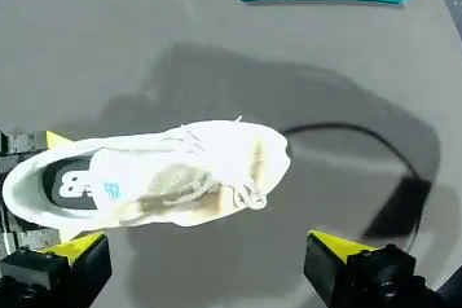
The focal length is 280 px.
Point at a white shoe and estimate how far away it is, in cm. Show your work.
Pixel: (194, 174)
Opposite edges: (139, 135), (153, 222)
Span in pixels = √((153 − 139)² + (222 − 135)²) = 88 px
Physical span ≈ 7.9 cm
Distance from the camera = focal length × physical span ÷ span in pixels = 280 × 7.9 ÷ 88 = 25.1 cm
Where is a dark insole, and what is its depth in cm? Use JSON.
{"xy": [65, 180], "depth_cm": 25.7}
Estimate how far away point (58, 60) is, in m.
0.312
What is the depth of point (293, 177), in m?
0.338
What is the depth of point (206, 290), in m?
0.305
